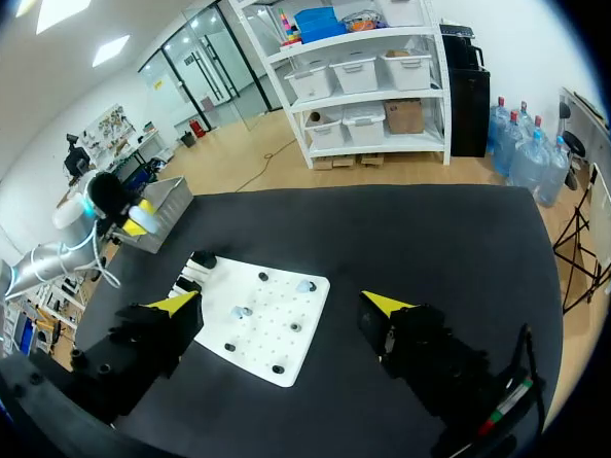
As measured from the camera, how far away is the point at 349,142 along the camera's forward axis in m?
1.56

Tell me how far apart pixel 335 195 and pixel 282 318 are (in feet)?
0.79

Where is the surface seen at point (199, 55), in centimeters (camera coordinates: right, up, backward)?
(-181.2, 306.9, -256.3)

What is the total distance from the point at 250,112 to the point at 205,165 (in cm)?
139.6

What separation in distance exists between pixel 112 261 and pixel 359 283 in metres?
0.81

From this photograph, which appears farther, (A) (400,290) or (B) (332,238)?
(B) (332,238)

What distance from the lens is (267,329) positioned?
270mm

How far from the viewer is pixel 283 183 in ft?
5.99

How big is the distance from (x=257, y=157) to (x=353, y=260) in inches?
88.01

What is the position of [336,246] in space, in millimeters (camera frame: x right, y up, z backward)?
(48, -27, -331)

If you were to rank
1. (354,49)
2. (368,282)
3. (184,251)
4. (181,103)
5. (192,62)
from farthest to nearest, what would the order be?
(181,103) > (192,62) > (354,49) > (184,251) > (368,282)

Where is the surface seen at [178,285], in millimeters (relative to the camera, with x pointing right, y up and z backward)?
(-230, -107, -341)

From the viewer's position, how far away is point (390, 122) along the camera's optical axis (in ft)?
4.60

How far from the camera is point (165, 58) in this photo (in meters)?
2.52

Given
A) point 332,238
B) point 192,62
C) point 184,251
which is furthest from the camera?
point 192,62

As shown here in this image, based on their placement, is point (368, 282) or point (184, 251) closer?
point (368, 282)

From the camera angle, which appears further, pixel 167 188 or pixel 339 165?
pixel 339 165

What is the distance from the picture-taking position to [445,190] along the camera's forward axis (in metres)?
0.32

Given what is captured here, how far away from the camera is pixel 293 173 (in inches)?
73.67

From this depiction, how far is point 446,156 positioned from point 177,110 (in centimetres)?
481.1

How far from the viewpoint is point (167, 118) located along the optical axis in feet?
11.94

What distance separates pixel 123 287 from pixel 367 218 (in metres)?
0.64

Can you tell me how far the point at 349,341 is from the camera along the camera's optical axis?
235 mm
